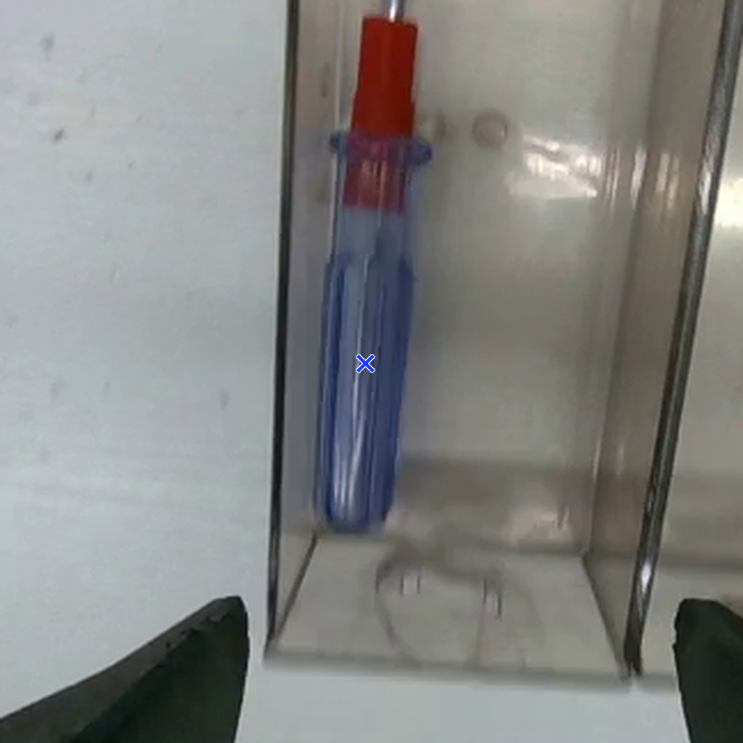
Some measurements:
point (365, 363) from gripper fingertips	3.8 inches
